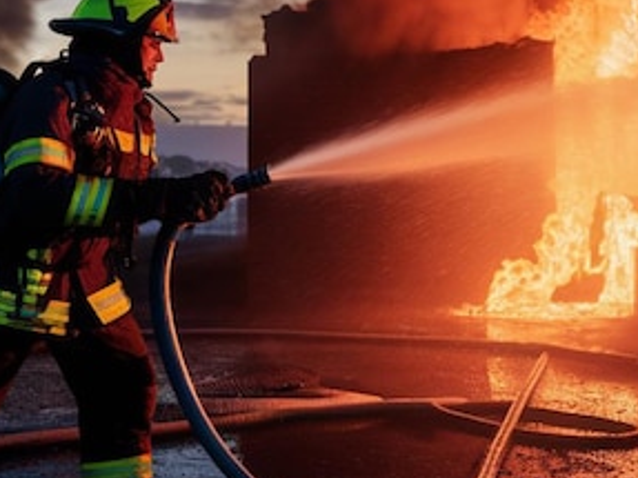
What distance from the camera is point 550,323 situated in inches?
516

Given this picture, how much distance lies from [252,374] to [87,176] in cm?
490

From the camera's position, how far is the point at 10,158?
14.0 feet

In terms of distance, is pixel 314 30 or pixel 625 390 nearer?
pixel 625 390

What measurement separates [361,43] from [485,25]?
1.57 metres

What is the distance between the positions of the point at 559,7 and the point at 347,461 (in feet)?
31.3

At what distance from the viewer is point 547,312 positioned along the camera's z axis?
14472mm

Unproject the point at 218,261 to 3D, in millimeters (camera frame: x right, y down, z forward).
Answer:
(-1888, 413, 25813)

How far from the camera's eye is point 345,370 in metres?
9.51

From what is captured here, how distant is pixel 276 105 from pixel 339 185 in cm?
133

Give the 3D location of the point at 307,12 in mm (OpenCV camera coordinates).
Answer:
(-141, -2796, 16479)

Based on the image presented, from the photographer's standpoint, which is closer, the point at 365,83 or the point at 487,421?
the point at 487,421

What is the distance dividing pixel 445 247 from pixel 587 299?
220 centimetres

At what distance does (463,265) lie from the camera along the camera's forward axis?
663 inches

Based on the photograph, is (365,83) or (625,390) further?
(365,83)

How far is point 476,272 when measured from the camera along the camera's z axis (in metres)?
16.8

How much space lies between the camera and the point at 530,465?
19.6 feet

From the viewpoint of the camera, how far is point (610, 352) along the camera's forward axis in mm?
9852

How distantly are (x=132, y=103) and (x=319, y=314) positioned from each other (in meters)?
10.3

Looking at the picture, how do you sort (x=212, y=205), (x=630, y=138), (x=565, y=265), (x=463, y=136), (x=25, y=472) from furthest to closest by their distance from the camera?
1. (x=463, y=136)
2. (x=565, y=265)
3. (x=630, y=138)
4. (x=25, y=472)
5. (x=212, y=205)

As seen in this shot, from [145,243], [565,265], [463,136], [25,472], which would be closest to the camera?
[25,472]

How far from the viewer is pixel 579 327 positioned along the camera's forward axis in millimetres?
12452

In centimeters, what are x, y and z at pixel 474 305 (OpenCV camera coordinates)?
(190, 81, 1632)
